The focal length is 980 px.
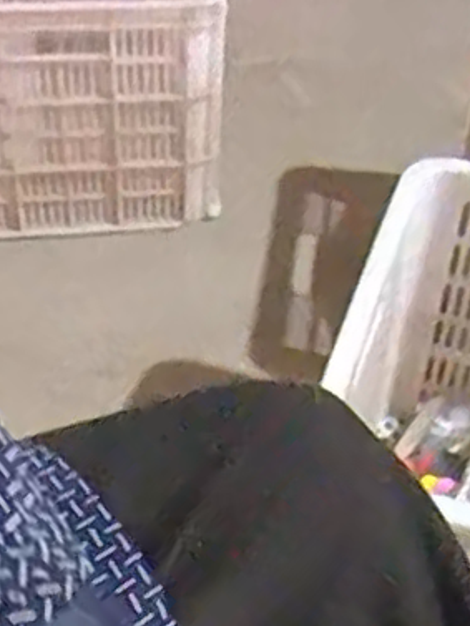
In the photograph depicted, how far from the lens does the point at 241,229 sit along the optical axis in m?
1.33

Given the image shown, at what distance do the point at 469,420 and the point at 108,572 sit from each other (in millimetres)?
612

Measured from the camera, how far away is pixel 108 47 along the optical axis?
1.15 meters

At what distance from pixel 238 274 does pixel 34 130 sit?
311 millimetres

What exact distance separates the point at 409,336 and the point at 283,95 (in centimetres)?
70.0

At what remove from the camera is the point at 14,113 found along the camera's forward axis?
3.862 ft

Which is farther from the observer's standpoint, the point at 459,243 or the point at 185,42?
the point at 185,42

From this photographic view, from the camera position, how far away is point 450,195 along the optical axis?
2.904 feet

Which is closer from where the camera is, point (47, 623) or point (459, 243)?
point (47, 623)

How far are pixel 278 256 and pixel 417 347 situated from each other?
31.4 cm

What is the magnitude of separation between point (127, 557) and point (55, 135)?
0.86m

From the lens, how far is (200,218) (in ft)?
4.35

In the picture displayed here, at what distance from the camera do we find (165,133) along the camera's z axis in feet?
4.04

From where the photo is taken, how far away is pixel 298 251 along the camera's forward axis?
126.0cm

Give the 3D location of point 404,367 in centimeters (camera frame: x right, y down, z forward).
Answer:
(17.3, 5.6, 100.3)

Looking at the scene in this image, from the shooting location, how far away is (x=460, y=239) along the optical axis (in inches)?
36.45

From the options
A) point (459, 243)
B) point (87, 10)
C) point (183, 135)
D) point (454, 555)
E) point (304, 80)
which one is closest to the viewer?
point (454, 555)

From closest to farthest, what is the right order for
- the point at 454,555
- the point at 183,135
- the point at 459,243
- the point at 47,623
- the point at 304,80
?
1. the point at 47,623
2. the point at 454,555
3. the point at 459,243
4. the point at 183,135
5. the point at 304,80

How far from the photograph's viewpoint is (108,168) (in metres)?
1.24

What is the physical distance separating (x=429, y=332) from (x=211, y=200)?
0.43 metres

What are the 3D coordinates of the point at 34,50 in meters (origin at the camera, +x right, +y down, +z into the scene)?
(-0.227, -0.297, 1.121)

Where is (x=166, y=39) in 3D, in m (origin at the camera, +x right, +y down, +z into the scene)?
(-0.079, -0.316, 1.143)

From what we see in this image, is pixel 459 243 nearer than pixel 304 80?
Yes
